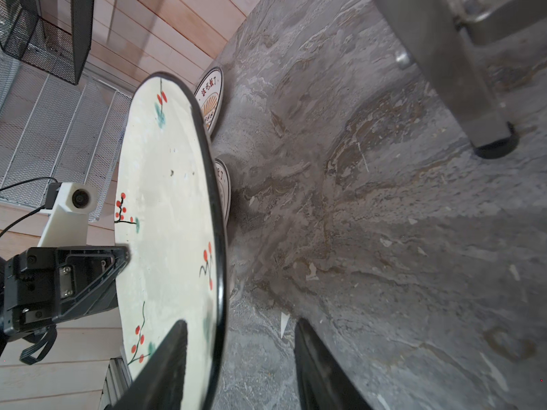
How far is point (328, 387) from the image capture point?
6.8 centimetres

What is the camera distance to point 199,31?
19.26 inches

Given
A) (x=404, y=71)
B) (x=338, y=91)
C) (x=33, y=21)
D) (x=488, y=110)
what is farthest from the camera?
(x=33, y=21)

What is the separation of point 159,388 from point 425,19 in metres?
0.126

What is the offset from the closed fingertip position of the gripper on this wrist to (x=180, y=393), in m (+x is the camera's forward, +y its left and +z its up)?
(-0.015, 0.018, -0.014)

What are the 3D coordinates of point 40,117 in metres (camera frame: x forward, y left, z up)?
(0.433, 0.519, 0.184)

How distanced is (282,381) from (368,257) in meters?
0.116

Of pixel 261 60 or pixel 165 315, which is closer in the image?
pixel 165 315

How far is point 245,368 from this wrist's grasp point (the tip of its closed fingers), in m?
0.159

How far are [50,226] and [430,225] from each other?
334mm

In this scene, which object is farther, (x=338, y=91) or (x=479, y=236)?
(x=338, y=91)

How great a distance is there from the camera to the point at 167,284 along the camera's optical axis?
14.0 centimetres

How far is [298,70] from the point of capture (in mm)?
274

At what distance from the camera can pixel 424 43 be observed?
0.081 metres

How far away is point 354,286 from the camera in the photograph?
167 mm

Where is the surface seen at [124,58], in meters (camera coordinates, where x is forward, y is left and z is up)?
(0.569, 0.411, 0.379)

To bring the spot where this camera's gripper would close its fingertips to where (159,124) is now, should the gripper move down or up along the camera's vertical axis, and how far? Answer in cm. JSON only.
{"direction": "up", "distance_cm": 9.7}

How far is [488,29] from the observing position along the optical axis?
7.8cm

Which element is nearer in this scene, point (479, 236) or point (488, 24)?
point (488, 24)

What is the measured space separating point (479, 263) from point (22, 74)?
866 mm

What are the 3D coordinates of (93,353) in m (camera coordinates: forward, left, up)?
(0.558, 0.487, -0.378)

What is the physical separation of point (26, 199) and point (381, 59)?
2.245 feet

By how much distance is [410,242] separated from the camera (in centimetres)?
15.1

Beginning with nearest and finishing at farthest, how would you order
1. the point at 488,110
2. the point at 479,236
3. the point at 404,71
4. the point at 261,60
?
the point at 488,110 → the point at 479,236 → the point at 404,71 → the point at 261,60

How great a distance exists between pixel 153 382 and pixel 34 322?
22.3 centimetres

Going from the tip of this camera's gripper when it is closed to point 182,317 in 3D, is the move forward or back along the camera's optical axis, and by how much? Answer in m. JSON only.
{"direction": "forward", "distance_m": 0.026}

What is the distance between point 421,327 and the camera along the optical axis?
138 millimetres
